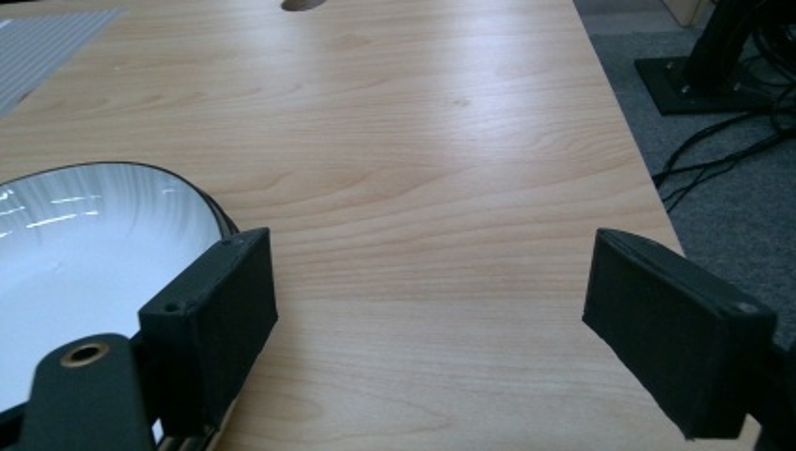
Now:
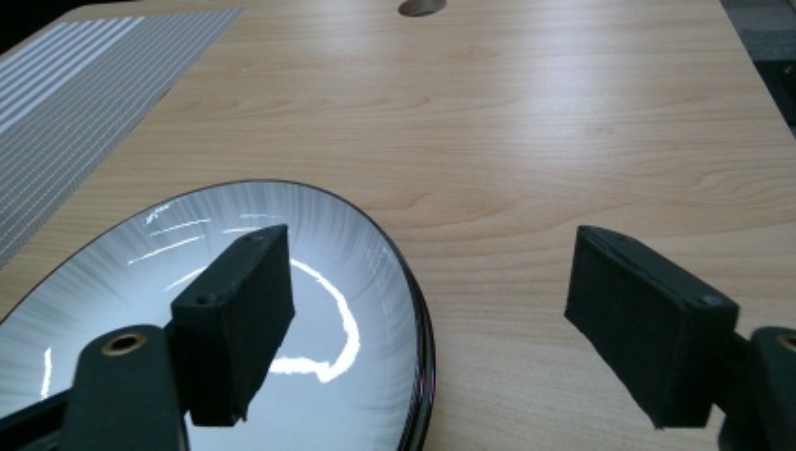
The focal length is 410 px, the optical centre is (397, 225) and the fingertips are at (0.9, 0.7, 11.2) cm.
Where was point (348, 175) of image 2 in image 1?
[213, 162]
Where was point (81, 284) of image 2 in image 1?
out of view
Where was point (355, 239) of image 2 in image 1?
[188, 216]
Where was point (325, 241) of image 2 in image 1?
[163, 221]
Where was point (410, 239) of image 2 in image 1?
[267, 216]
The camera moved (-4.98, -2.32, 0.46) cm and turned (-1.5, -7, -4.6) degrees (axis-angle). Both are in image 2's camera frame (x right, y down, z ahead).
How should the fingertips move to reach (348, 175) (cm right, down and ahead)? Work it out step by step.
Same point in image 1: (213, 162)
Lens distortion: small
Without the rotation = (213, 162) rotated by (1.5, 7, 4.6) degrees = (275, 142)
Parallax in x = 275 - 348 = -73 px
Pixels from centre = 275 - 397 = -122 px
Depth = (focal length * move right - pixels from centre * move ahead) / parallax = (410 * (-4.98) - (-122) * 0.46) / (-73) = (-2041.8 - (-56.12)) / (-73) = -1985.68 / (-73) = 27.2 cm
Right of the camera = (x - centre x) * depth / focal length = (348 - 397) * 27.2 / 410 = -3.3 cm
Down from the camera = (y - centre y) * depth / focal length = (175 - 225) * 27.2 / 410 = -3.3 cm
From the fingertips = (right, down, depth) - fingertips = (-3.3, -3.3, 27.2) - (0.9, 0.7, 11.2) = (-4.2, -4.0, 16.0) cm
Would the fingertips close on that exact spot? no
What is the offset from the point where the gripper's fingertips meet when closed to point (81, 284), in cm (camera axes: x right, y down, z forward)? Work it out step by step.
Same point in image 1: out of view, so can't triangulate
Depth by eye: about 18.9 cm
Right of the camera: about -14.7 cm
Down from the camera: about 2.8 cm
From the fingertips = (right, down, depth) - fingertips = (-14.7, 2.8, 18.9) - (0.9, 0.7, 11.2) = (-15.6, 2.1, 7.7) cm
Would the fingertips close on that exact spot? no
